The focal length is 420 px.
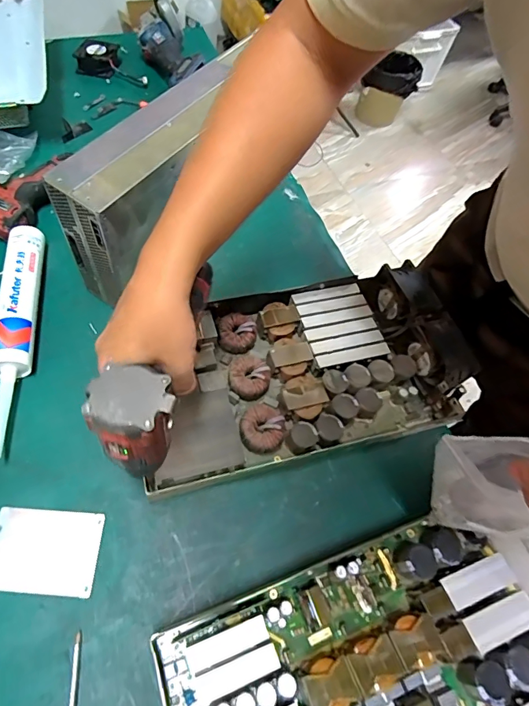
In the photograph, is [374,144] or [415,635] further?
[374,144]

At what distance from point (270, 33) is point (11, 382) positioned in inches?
17.61

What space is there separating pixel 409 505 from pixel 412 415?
0.340 feet

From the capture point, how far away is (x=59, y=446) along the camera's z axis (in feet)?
1.531

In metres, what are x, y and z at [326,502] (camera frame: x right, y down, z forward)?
(0.062, 0.155, 0.489)

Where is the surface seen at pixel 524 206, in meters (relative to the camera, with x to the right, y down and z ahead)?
(0.207, -0.122, 0.354)

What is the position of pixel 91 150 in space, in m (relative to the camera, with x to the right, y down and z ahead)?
(-0.185, -0.217, 0.403)

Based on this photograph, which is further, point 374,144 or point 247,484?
point 374,144

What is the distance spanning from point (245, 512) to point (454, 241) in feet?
1.444

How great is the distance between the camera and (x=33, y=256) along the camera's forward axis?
0.531 m

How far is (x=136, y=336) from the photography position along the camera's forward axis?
1.031 ft

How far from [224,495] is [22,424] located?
24.5cm

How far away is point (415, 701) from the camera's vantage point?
403mm

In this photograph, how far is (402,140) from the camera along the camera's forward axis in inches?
83.71

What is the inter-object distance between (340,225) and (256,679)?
64.03 inches

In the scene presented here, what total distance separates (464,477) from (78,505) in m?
0.372

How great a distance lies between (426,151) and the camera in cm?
208.9

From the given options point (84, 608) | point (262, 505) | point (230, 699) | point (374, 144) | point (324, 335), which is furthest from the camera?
point (374, 144)

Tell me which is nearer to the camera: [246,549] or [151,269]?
[151,269]

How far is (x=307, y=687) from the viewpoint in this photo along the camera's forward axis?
386 mm

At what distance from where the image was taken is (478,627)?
43.2cm

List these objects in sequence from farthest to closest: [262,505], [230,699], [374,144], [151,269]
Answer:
[374,144], [262,505], [230,699], [151,269]

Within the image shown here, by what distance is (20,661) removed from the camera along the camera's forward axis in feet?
1.267
